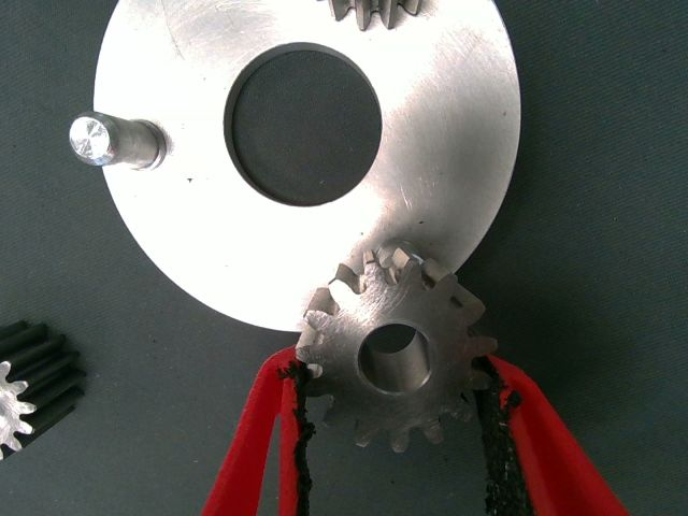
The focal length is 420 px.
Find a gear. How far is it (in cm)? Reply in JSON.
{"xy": [399, 359], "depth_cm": 9.8}
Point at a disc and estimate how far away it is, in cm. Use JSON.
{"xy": [450, 140], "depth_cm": 12.9}
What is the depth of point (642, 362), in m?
0.148
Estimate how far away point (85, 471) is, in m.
0.165
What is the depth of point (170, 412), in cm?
15.8
